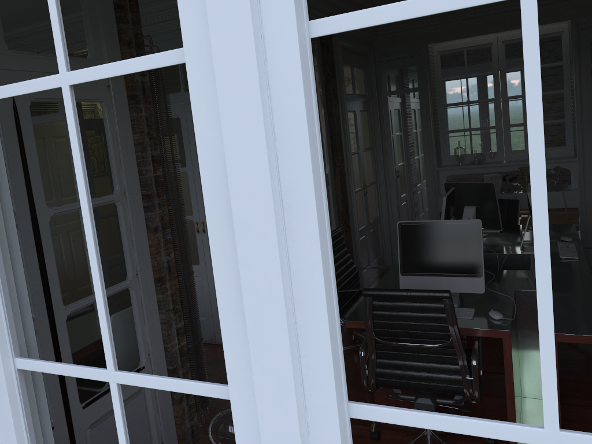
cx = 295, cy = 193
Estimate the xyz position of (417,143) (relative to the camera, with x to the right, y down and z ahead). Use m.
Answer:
(2.01, -0.84, 8.51)

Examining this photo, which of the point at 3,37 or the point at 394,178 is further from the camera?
the point at 394,178

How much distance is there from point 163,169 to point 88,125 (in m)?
0.50

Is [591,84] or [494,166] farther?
[494,166]

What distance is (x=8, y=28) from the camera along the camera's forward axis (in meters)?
4.51

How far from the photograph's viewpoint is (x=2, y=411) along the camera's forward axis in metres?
1.08

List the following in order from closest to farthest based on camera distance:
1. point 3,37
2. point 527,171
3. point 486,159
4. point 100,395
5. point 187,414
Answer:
point 3,37, point 100,395, point 187,414, point 527,171, point 486,159

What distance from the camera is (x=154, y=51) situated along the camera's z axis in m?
4.40

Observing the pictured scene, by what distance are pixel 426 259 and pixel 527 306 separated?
683 mm

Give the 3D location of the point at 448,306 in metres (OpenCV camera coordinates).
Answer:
(0.71, 0.52, 2.36)

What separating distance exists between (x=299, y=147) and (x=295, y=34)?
15 centimetres

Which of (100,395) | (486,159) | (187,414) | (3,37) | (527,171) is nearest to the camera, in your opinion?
(3,37)

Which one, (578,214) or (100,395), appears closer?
(100,395)

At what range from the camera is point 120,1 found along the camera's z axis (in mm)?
2541

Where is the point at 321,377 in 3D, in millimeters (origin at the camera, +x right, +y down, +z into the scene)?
(36, 265, 738)

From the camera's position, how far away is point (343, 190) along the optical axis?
5.04m

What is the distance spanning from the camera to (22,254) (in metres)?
2.03

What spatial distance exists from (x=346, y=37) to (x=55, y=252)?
3994 millimetres

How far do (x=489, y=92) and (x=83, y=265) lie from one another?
5.23m

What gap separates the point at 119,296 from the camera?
2493 millimetres

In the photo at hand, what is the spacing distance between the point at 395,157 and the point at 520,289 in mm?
4160

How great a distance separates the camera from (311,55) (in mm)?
693

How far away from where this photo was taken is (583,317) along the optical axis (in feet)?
8.50
